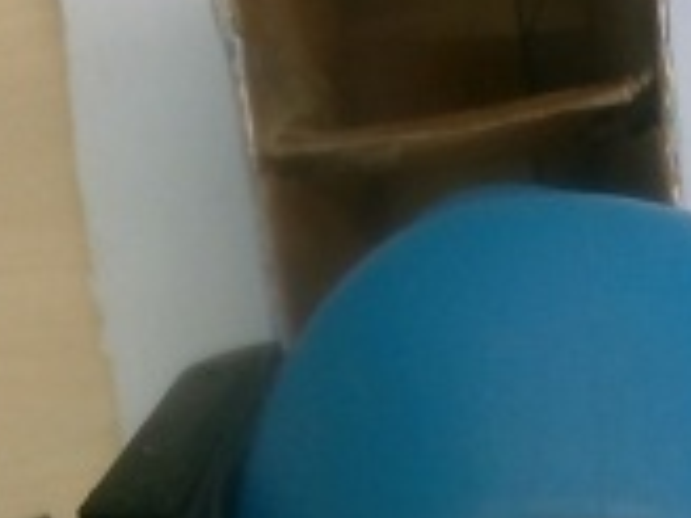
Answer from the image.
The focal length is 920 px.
Please tell me the depth of the bottle located at x=570, y=456 as seen from the camera.
Answer: 0.068 metres
Report the depth value at the spot at x=145, y=351.
Answer: 0.425 metres
Which has the larger depth value, the spot at x=364, y=473 or the spot at x=52, y=128?
Answer: The spot at x=52, y=128
